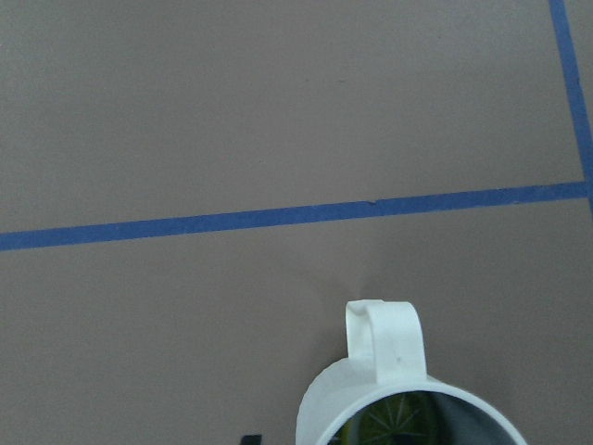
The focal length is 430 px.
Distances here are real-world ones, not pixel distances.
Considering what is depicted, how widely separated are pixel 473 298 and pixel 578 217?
0.080 metres

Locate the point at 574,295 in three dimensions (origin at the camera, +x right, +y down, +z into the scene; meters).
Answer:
(0.159, 0.040, 0.246)

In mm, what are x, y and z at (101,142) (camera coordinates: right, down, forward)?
(-115, -49, 254)

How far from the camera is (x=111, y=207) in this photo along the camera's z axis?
0.248 metres

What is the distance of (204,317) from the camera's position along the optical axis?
0.787ft

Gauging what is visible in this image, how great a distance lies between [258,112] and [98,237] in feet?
0.385

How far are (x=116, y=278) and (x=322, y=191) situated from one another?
127 millimetres

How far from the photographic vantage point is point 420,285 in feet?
0.804

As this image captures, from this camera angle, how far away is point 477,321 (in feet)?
0.796

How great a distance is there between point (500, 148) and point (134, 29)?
9.22 inches

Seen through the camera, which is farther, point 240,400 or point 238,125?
point 238,125

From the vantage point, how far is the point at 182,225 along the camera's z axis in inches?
9.74

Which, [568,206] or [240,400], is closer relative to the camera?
[240,400]

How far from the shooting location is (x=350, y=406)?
0.496 feet

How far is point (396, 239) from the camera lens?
0.816 feet

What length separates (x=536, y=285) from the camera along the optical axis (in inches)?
9.69

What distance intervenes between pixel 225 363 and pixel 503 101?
0.740 feet

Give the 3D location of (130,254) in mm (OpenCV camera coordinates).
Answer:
(-94, 17, 244)

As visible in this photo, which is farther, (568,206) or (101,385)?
(568,206)

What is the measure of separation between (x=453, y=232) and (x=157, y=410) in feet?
0.630

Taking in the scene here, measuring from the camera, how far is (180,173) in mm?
252
